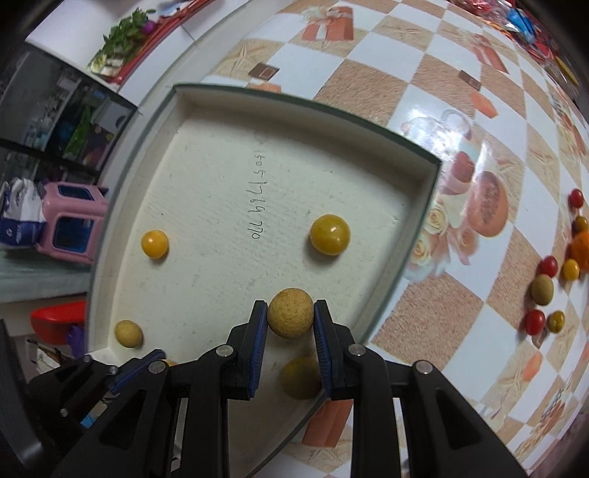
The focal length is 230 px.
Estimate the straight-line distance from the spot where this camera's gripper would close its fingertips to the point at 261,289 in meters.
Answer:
0.03

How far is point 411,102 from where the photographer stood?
13.2cm

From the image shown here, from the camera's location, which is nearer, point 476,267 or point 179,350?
point 476,267

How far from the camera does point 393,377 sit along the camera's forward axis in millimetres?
67

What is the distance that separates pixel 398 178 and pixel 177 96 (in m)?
0.19

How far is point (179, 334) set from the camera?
0.16 meters

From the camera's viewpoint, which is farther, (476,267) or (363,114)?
(363,114)

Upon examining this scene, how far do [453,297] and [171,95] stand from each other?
267 mm

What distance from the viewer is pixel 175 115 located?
156 mm

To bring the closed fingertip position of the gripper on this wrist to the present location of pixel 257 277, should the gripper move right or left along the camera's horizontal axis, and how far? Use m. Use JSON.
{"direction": "left", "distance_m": 0.022}

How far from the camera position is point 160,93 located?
954mm

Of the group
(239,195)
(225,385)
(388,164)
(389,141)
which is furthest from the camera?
(239,195)

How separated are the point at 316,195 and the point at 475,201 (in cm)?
11.9

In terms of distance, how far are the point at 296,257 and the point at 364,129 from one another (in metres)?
0.09

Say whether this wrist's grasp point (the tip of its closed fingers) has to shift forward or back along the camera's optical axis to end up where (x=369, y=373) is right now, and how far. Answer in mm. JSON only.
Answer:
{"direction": "back", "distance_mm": 66}

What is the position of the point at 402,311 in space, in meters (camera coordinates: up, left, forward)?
(-0.039, -0.073, 0.129)

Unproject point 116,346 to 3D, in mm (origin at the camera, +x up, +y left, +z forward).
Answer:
(-107, 193, 182)

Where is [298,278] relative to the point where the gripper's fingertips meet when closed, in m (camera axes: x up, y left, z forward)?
(0.019, -0.005, 0.011)

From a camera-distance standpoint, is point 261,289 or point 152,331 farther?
point 152,331

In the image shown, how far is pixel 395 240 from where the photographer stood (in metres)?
0.13

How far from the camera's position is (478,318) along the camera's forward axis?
0.373 ft

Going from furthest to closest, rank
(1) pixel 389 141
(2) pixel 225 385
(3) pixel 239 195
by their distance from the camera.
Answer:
1. (3) pixel 239 195
2. (1) pixel 389 141
3. (2) pixel 225 385

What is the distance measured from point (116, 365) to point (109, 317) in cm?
5.6

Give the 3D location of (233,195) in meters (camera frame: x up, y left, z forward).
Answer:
(0.039, 0.039, 0.152)

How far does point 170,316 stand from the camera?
0.526ft

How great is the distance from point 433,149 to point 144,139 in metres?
0.23

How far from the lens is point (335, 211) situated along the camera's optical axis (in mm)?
138
